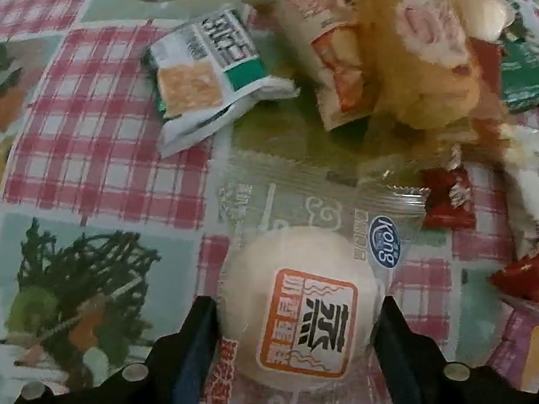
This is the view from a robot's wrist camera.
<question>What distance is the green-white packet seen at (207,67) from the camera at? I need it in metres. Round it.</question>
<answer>0.15 metres</answer>
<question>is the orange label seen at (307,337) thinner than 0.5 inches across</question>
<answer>no</answer>
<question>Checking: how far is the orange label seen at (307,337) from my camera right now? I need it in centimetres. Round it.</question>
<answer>10 centimetres</answer>
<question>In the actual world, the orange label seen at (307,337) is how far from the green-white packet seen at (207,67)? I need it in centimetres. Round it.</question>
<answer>12 centimetres</answer>
